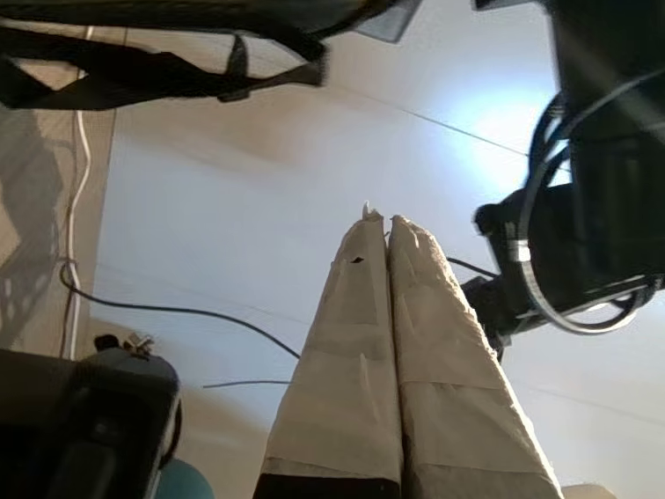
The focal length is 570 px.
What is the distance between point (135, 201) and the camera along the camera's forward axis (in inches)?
37.28

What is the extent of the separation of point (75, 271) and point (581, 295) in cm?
77.4

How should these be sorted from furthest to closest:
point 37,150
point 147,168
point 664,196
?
point 147,168, point 37,150, point 664,196

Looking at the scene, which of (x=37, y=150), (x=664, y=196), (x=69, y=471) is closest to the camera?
(x=664, y=196)

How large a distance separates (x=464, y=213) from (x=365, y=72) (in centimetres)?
28.7

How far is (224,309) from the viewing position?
1.051m

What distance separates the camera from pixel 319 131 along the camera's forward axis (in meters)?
0.906

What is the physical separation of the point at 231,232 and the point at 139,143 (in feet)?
0.670

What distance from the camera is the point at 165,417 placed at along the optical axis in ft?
1.349

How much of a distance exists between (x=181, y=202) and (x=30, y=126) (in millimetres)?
360

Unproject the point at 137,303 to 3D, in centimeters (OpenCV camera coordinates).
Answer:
(-35.5, 9.7, 103.8)

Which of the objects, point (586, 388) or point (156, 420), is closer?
point (156, 420)

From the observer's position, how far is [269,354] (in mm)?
1103

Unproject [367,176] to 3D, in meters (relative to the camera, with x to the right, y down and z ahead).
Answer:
(0.054, -0.119, 0.942)

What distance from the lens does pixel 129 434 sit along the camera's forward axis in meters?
0.391

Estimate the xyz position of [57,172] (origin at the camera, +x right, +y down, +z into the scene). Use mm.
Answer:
(-342, -95, 713)

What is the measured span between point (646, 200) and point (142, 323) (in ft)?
3.138

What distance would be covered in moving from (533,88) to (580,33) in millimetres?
694

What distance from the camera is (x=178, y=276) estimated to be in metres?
1.016

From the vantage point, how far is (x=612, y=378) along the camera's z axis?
107.7cm

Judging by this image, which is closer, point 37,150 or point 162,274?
point 37,150

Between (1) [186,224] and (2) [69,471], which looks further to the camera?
(1) [186,224]

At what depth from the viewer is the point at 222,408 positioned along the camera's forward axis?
1163 mm
